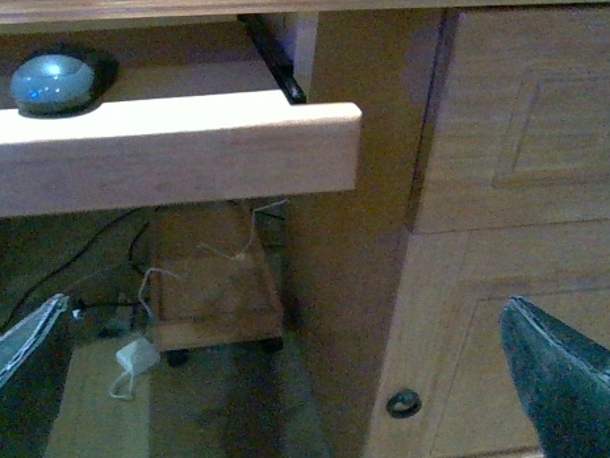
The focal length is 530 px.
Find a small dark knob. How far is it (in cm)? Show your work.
Position in the image: (404, 404)
Endpoints: (387, 403), (421, 403)
Size in pixels = 421 − 387 = 34 px
Actual size ≈ 4.1 cm
Distance = focal length × actual size ÷ size in pixels = 530 × 4.1 ÷ 34 = 63.9 cm
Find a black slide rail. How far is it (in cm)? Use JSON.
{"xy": [274, 54], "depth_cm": 37.6}
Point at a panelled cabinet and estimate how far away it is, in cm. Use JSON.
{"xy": [529, 152], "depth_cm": 43.8}
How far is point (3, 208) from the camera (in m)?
0.285
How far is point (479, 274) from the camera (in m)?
0.509
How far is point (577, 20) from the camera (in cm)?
38.0
